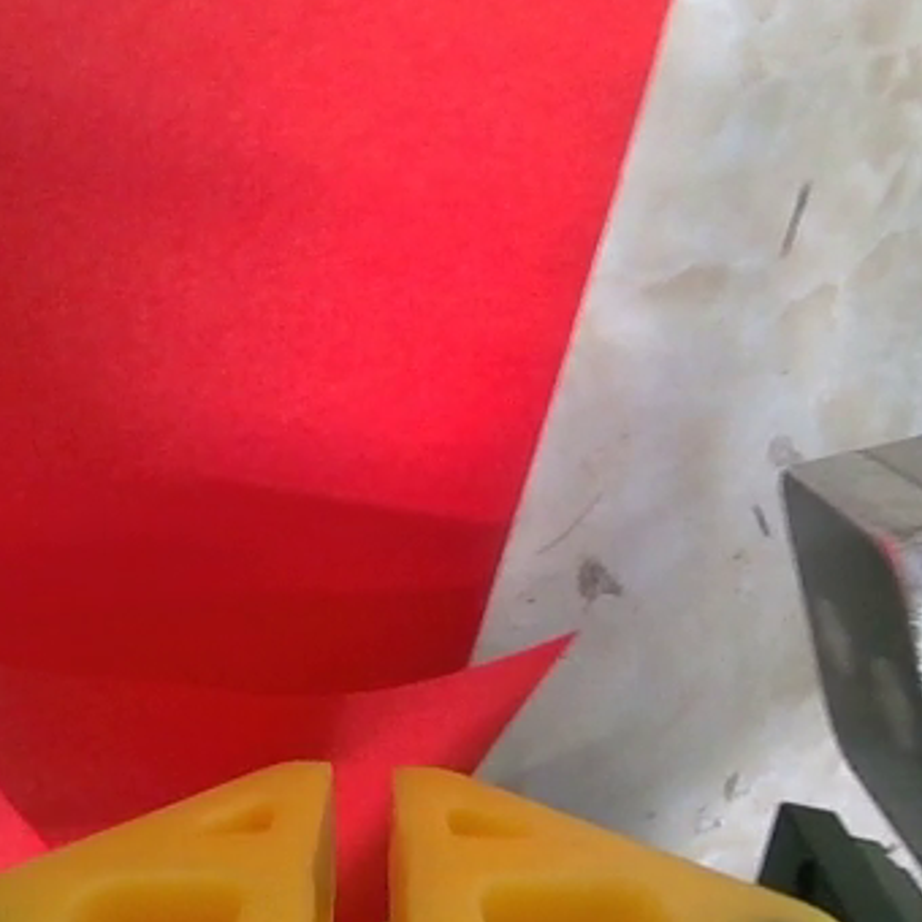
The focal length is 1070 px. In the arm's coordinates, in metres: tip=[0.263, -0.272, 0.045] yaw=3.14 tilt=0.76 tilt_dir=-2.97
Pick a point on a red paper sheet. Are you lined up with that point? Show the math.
Red paper sheet: at (161, 261)
Where the gripper would land if lowered straight down: (179, 680)
Offset right in the image: about 0.002 m
Offset up in the image: about 0.045 m
Image right, in the arm's axes = (cos(yaw), sin(yaw)) = (cos(3.14), sin(3.14)) = (-1.000, 0.002)
Image up, in the arm's axes = (-sin(yaw), cos(yaw)) = (-0.002, -1.000)
Move = offset right * image right + offset up * image up = 0.002 * (-1.000, 0.002) + 0.045 * (-0.002, -1.000) = (-0.002, -0.045) m
Target = tip + move = (0.263, -0.272) + (-0.002, -0.045) = (0.261, -0.317) m
Distance to move = sqrt((-0.002)^2 + (-0.045)^2) = 0.045 m
Lined up (within 0.02 m)? 0.045 >= 0.02, so no
